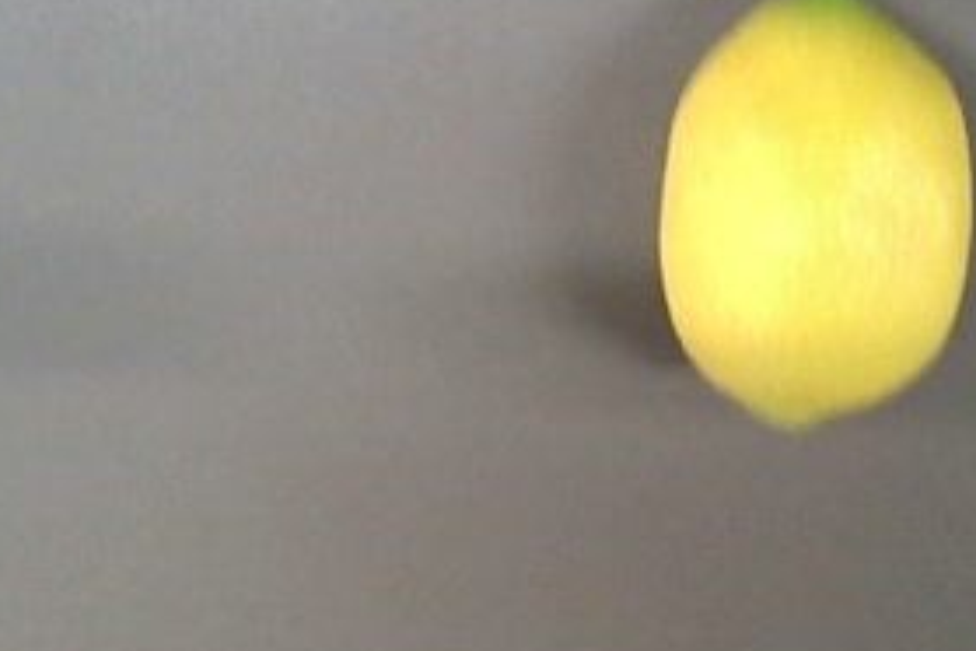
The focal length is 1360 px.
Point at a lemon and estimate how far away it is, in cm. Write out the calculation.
Position in the image: (820, 152)
Edges: (662, 199), (970, 199)
Size in the image = 970 - 662 = 308 px
Real size: about 6.0 cm
Distance from the camera = focal length * real size / size in the image = 1360 * 6.0 / 308 = 26.5 cm
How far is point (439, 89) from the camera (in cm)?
30.7
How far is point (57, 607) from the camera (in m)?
0.36
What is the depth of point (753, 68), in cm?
26.6
